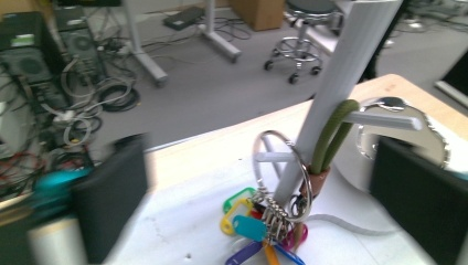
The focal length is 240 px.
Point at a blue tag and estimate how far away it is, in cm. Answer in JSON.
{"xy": [248, 226], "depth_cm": 26.7}
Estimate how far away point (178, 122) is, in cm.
130.2
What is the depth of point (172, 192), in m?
0.318
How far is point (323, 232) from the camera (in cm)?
29.9
